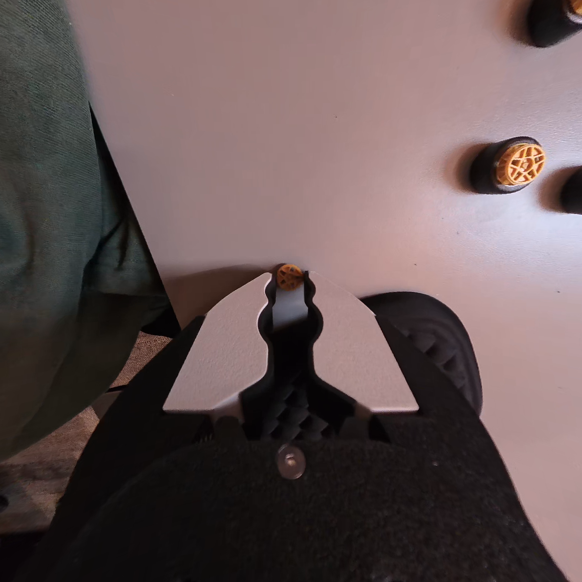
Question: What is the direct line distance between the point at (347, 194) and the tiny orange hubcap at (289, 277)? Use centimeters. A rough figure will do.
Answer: 6 centimeters

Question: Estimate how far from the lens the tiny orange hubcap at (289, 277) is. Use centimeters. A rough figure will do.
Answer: 14 centimeters

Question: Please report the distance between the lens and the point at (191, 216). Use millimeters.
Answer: 138 millimeters

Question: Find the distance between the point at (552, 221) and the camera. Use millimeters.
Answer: 132 millimeters

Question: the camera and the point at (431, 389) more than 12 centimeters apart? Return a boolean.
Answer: False

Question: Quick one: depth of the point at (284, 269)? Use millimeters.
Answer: 142 millimeters

